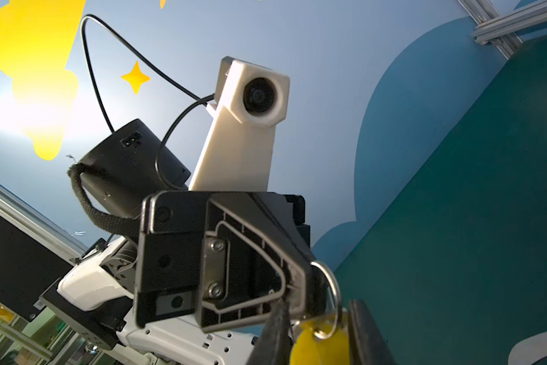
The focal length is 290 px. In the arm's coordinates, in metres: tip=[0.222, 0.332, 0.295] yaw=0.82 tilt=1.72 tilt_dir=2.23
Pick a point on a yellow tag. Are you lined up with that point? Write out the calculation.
Yellow tag: at (320, 357)
Going straight down, the gripper lands at: (314, 315)
Error right in the image ~ -0.002 m
Error up in the image ~ -0.011 m
Image right, in the arm's axes = (cos(yaw), sin(yaw)) = (cos(0.82), sin(0.82)) = (0.682, 0.731)
Image up, in the arm's axes = (-sin(yaw), cos(yaw)) = (-0.731, 0.682)
Move = error right * image right + error up * image up = -0.002 * (0.682, 0.731) + (-0.011) * (-0.731, 0.682) = (0.007, -0.009) m
Goal = tip + move = (0.222, 0.332) + (0.007, -0.009) = (0.229, 0.323) m
Length of the move = sqrt(0.007**2 + (-0.009)**2) = 0.011 m
Lined up (within 0.02 m)? 0.011 < 0.02, so yes
